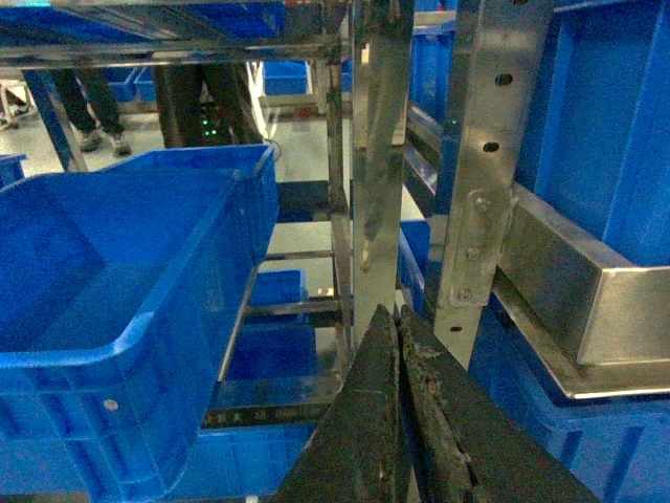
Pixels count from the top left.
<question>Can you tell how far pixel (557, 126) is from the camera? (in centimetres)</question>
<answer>34.1 cm</answer>
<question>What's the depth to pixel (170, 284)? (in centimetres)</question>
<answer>34.9 cm</answer>
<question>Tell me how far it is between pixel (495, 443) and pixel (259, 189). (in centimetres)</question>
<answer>79.2 cm</answer>
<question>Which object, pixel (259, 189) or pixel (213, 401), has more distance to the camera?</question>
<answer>Pixel (259, 189)</answer>
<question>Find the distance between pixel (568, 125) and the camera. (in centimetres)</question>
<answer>32.3 cm</answer>
